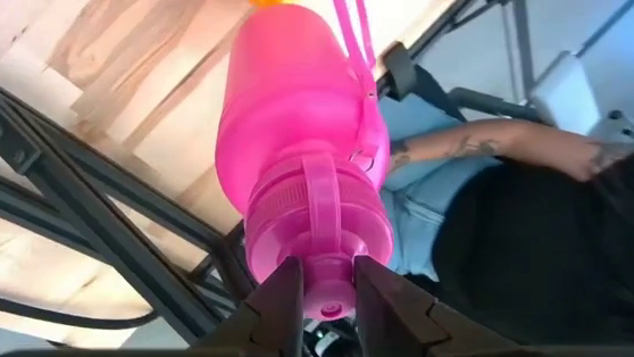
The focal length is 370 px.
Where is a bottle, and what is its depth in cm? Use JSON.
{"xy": [294, 125], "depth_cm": 13.3}
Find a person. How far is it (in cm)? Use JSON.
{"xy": [522, 194], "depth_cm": 60.6}
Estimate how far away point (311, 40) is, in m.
0.158
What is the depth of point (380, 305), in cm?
7.7
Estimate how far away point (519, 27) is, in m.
1.656
